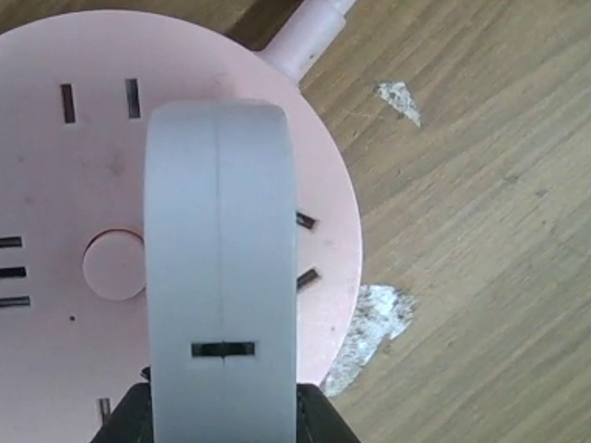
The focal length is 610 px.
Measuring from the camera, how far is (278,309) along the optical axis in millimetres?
66

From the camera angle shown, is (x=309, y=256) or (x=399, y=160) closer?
(x=309, y=256)

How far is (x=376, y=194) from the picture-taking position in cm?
15.5

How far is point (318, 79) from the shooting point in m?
0.147

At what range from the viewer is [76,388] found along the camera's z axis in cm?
12.5

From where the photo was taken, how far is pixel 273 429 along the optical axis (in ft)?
0.236

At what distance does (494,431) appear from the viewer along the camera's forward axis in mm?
174

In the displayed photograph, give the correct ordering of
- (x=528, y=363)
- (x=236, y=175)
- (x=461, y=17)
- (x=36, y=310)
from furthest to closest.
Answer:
(x=528, y=363) > (x=461, y=17) > (x=36, y=310) > (x=236, y=175)

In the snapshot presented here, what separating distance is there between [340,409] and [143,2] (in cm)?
11.6

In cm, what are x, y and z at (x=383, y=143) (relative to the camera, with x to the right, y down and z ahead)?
(2.1, -1.9, 15.3)

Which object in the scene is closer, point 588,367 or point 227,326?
point 227,326

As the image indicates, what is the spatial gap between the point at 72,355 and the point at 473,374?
0.345 feet

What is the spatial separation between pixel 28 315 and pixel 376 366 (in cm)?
9.0

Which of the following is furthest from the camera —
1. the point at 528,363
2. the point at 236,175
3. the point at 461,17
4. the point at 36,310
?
the point at 528,363

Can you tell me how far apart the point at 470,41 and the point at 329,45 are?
0.034m

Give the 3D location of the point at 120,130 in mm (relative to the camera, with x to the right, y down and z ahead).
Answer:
(-34, -18, 115)

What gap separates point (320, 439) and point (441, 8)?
0.366ft

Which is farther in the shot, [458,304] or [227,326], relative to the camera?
[458,304]

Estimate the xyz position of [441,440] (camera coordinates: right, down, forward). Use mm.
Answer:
(39, 60, 173)

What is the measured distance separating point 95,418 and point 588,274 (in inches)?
5.07

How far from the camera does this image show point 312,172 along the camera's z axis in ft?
0.399

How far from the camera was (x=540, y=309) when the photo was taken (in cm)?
16.8

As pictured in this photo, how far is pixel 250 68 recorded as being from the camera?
0.382 feet
